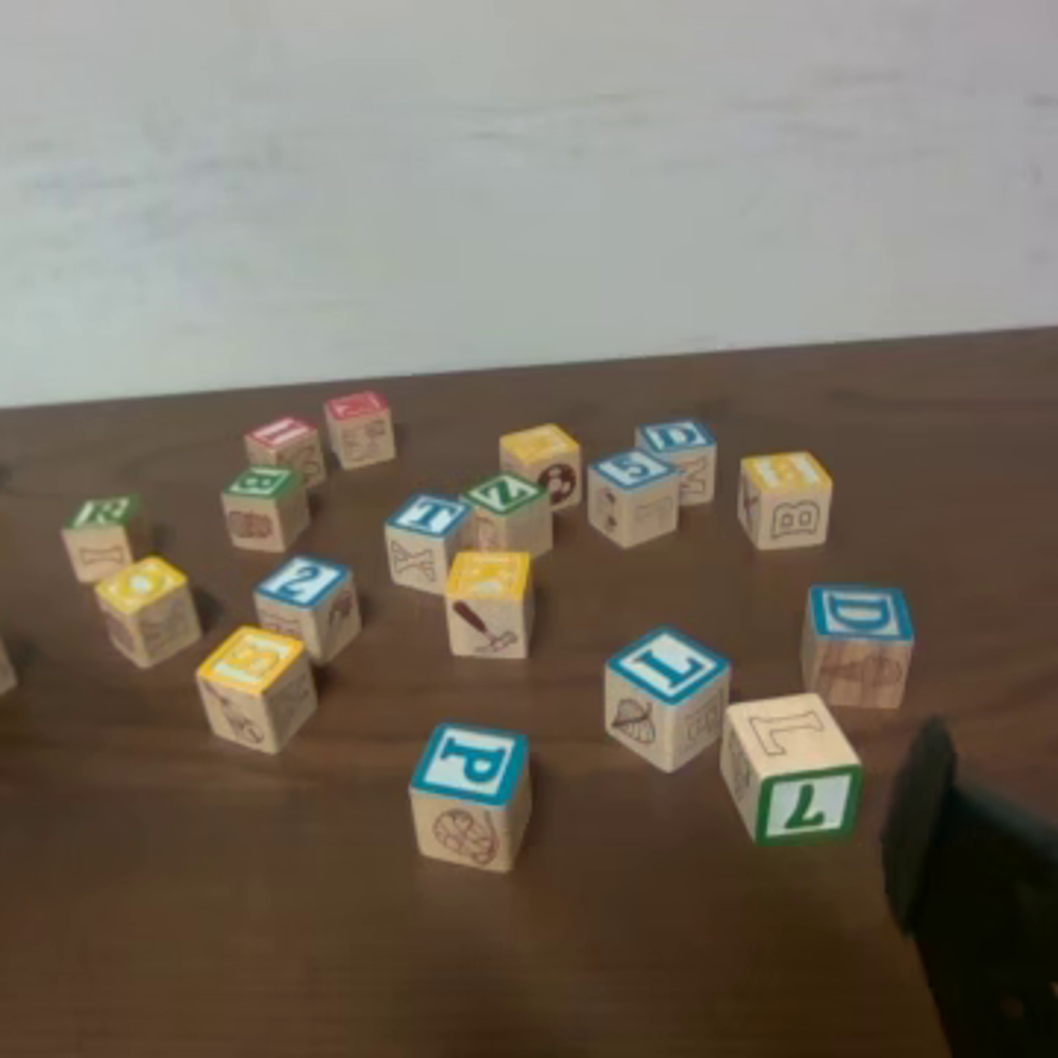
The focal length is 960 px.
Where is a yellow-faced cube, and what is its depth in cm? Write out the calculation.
Pixel: (257, 674)
Edges: (215, 732), (302, 645)
Span in the image = √((302 − 215)² + (732 − 645)²) = 123 px
Real span ≈ 4.7 cm
Depth = focal length × real span ÷ span in the image = 960 × 4.7 ÷ 123 = 36.7 cm
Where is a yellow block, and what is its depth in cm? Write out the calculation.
Pixel: (148, 577)
Edges: (106, 602), (175, 567)
Span in the image = √((175 − 106)² + (602 − 567)²) = 77 px
Real span ≈ 3.0 cm
Depth = focal length × real span ÷ span in the image = 960 × 3.0 ÷ 77 = 37.4 cm
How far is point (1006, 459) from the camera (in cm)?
46.0
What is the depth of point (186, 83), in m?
0.545
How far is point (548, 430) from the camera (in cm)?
46.8
